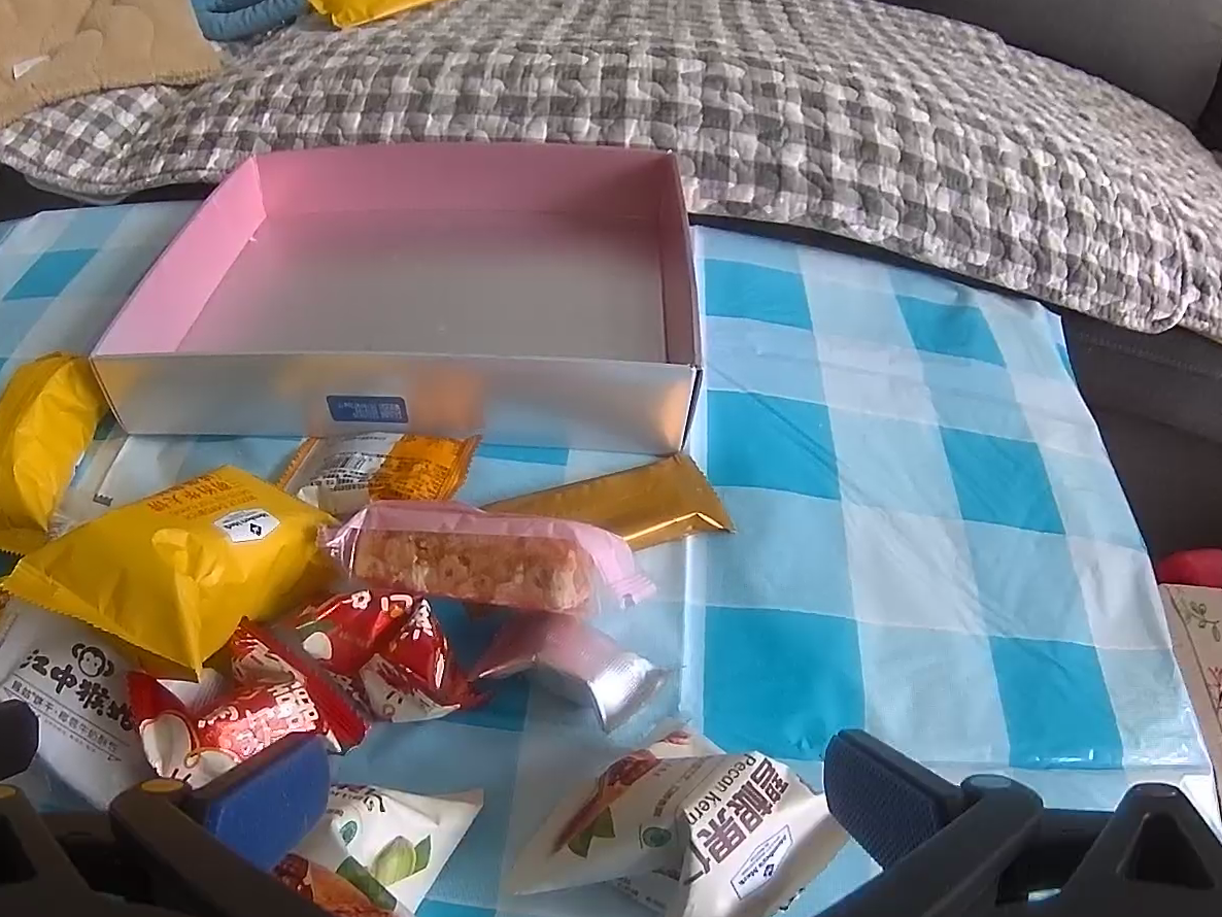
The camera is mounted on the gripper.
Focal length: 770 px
What does the pink snack pack measure lengthwise?

~102 millimetres

gripper aperture needed for the pink snack pack?

~26 millimetres

I need the actual distance from the pink snack pack at 441,549 to the pink box at 510,294, not the on-screen one.

~188 millimetres

depth from camera for the pink box

~364 millimetres

